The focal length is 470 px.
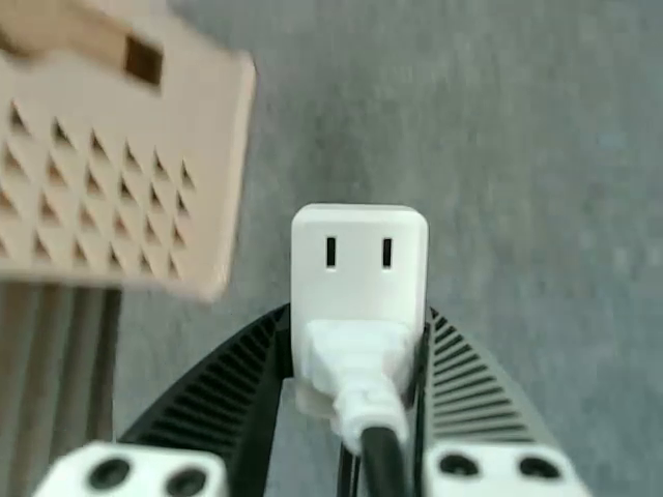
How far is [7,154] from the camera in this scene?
17.2 centimetres

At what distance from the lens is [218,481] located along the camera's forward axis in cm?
7.1

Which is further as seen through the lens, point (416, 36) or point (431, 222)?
point (416, 36)

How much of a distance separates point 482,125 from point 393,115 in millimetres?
43

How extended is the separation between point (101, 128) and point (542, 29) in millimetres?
183

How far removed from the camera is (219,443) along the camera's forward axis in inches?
3.28

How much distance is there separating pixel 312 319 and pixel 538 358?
8.7 cm

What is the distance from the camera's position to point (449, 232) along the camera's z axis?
7.33 inches

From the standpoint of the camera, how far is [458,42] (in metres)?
0.201

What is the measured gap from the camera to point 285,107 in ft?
0.840

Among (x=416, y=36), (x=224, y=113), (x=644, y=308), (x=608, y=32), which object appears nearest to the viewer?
(x=644, y=308)

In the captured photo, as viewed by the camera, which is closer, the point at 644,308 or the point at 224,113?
the point at 644,308

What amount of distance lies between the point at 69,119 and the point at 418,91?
146mm

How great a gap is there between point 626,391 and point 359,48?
185mm

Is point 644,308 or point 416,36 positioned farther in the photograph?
point 416,36

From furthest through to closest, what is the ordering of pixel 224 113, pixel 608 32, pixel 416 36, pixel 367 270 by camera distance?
1. pixel 224 113
2. pixel 416 36
3. pixel 608 32
4. pixel 367 270

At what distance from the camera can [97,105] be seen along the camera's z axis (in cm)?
19.8

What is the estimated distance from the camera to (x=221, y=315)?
25.3cm

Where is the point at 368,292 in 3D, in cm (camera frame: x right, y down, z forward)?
(0.9, 1.1, 11.4)

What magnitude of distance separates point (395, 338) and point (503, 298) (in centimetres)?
7.6

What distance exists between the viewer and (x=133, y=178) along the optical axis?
215 mm

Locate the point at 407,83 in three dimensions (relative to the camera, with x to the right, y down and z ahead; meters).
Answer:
(0.034, -0.075, 0.213)

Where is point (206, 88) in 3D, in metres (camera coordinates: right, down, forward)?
(-0.066, -0.085, 0.247)
